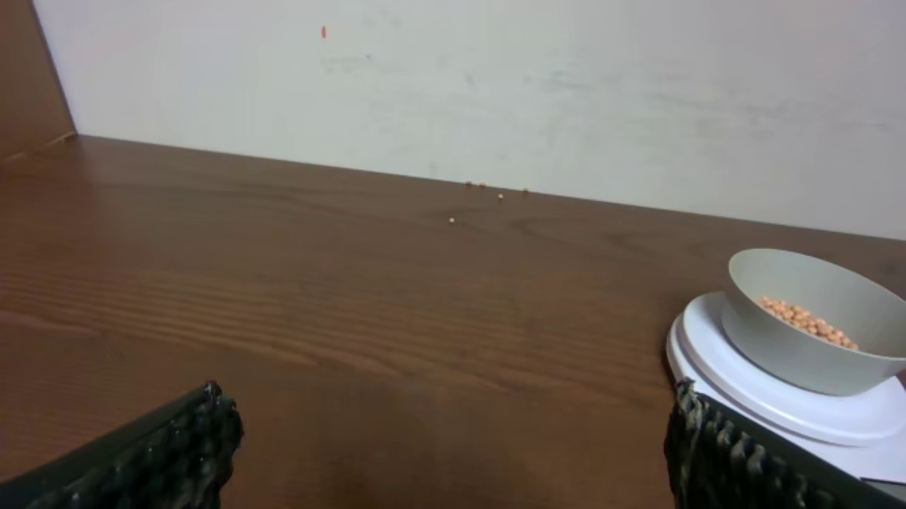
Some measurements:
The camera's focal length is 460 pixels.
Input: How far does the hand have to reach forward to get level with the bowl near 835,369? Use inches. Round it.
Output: around 6 in
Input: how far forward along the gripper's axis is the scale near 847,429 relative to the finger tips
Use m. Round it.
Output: around 0.13 m
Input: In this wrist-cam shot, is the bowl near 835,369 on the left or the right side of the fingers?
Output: right
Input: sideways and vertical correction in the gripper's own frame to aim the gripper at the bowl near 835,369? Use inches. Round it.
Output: 9 in to the right, then 4 in down
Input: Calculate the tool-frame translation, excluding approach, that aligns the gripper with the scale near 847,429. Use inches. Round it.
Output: 9 in to the right, then 6 in down
